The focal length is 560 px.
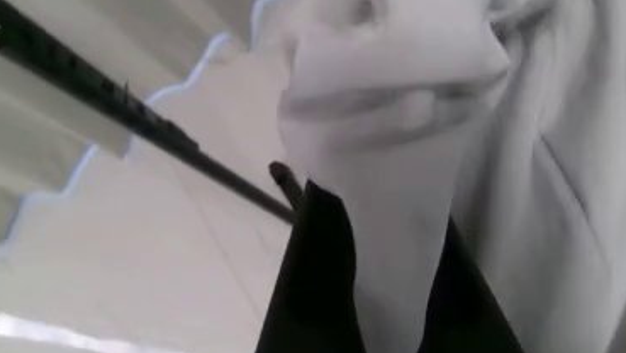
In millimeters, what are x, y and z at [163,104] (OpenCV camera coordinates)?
(-368, -179, 1358)

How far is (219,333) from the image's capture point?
109.4 centimetres

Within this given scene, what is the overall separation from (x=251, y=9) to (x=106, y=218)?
607mm

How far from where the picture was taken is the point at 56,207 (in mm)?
1365

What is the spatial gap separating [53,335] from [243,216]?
0.525 meters

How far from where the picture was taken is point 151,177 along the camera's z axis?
1294mm

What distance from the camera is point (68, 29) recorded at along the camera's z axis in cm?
112.0

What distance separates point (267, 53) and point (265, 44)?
2.4 centimetres

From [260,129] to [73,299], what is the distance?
22.73 inches

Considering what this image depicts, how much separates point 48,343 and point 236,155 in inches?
23.74

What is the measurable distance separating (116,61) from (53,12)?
0.183 meters

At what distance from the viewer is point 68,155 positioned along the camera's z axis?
1.339 metres

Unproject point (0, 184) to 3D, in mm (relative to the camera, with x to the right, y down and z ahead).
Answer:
(-751, 18, 1319)

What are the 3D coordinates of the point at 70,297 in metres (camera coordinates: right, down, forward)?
(-0.556, 0.278, 1.264)

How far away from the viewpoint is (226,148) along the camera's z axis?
1.250 m

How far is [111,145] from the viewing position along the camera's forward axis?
4.291 ft

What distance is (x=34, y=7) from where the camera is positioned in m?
1.054

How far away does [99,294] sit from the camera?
1.239 metres
